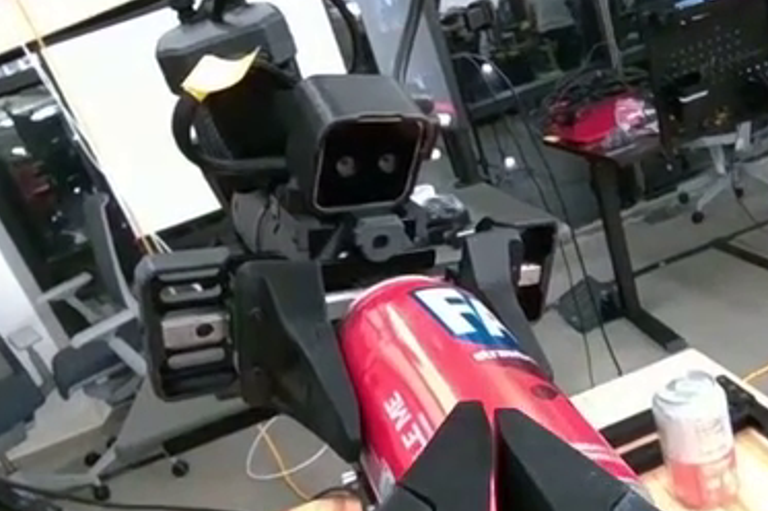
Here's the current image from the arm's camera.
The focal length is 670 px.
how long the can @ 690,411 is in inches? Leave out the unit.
5.2
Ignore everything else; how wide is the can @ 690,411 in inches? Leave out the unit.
2.4
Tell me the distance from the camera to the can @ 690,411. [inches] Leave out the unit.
23.7
